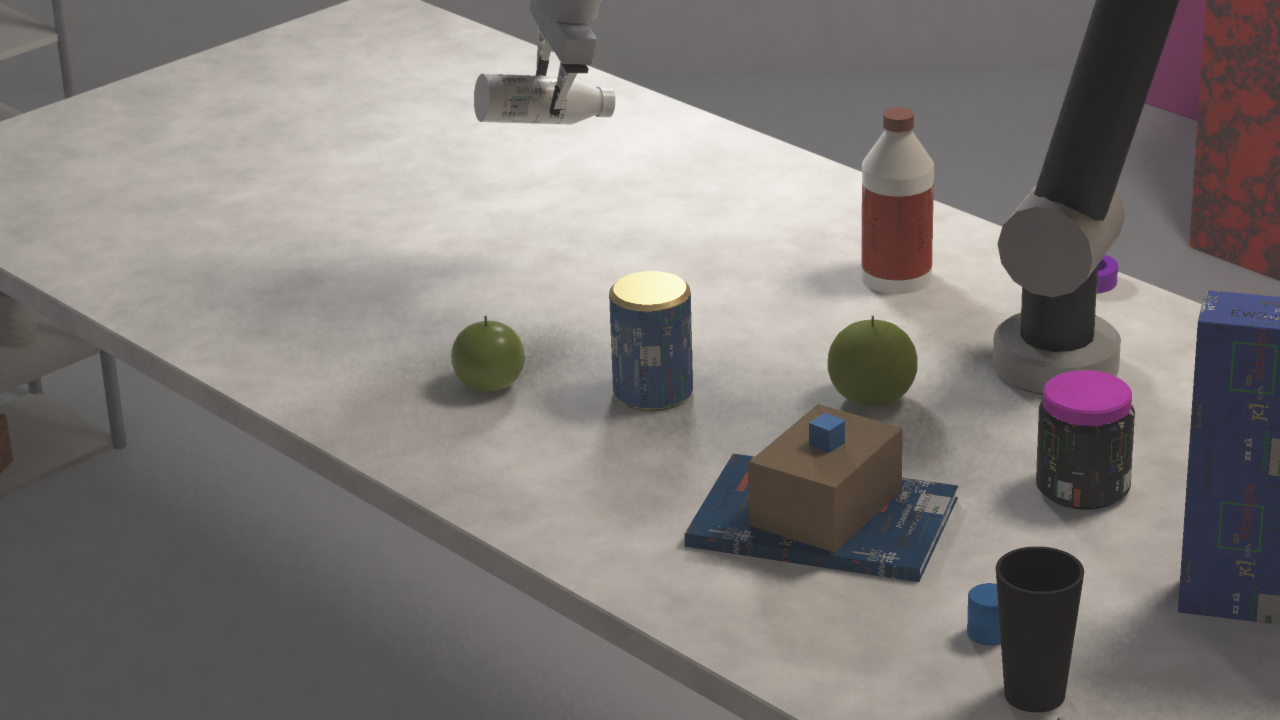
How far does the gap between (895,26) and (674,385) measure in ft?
8.774

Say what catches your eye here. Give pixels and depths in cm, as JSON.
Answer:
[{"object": "cube", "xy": [827, 432], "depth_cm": 241.4}, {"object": "cylinder", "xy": [983, 614], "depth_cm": 228.6}]

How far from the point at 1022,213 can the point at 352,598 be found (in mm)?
1448

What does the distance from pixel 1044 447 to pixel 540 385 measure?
1.631 ft

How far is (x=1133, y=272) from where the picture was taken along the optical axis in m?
4.511

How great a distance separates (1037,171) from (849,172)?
5.962ft

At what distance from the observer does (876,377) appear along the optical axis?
259.9cm

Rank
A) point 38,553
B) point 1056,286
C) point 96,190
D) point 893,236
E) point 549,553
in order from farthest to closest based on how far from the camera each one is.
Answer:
point 38,553 > point 96,190 > point 893,236 > point 1056,286 > point 549,553

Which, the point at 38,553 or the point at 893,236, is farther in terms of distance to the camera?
the point at 38,553

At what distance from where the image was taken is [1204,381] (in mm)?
2227

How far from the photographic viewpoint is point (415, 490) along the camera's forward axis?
8.325 feet

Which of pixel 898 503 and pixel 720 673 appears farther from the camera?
pixel 898 503

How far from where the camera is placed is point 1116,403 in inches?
95.94

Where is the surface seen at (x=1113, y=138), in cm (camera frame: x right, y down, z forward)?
(41.5, -19.4, 253.7)

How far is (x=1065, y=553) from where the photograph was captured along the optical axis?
7.225ft

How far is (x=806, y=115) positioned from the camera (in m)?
5.082

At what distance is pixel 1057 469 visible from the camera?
2.461m

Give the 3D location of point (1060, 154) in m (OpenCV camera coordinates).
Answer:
(0.372, -0.182, 2.562)
